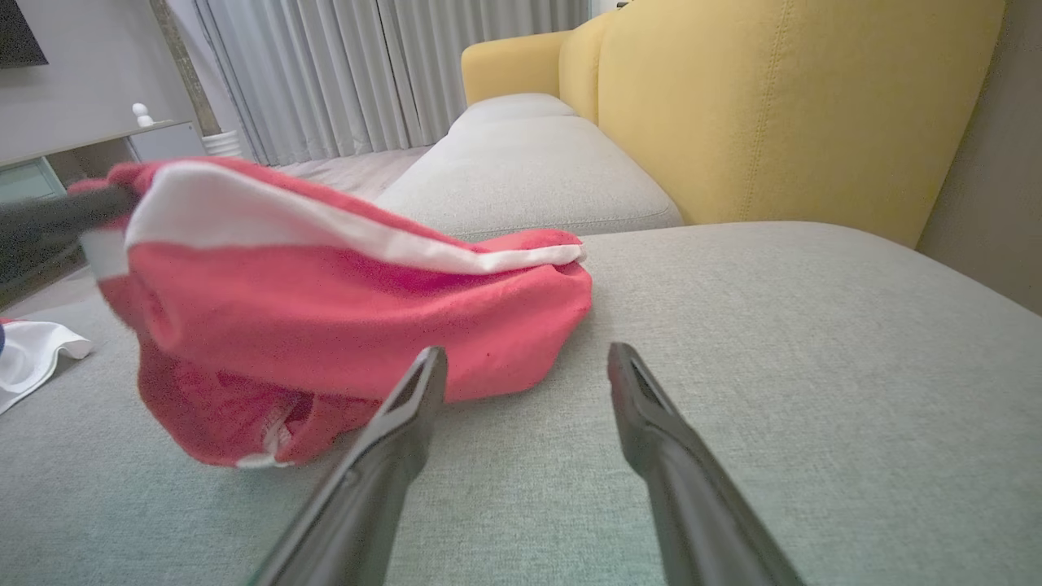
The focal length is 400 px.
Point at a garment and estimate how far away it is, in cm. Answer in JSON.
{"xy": [283, 290], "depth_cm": 17.8}
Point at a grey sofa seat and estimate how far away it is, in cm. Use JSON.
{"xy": [844, 363], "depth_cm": 22.2}
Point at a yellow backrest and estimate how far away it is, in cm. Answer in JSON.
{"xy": [786, 104], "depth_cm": 47.5}
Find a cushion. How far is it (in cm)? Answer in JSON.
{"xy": [518, 173], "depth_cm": 71.4}
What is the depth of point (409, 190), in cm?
72.9
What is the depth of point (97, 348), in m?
0.32
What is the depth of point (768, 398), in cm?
20.5
